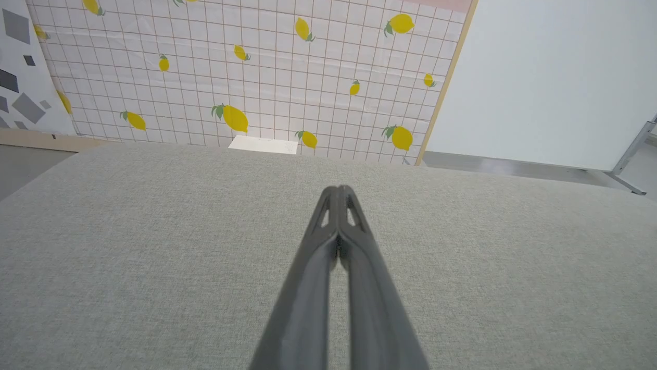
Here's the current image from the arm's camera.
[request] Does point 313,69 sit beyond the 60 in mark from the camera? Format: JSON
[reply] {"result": false}
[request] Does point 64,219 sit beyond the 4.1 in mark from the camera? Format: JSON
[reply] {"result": true}
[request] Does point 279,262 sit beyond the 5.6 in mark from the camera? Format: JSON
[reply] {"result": true}
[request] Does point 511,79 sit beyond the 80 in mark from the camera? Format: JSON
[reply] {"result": false}
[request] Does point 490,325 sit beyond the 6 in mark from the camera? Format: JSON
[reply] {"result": true}
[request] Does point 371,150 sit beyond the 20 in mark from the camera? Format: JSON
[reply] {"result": true}
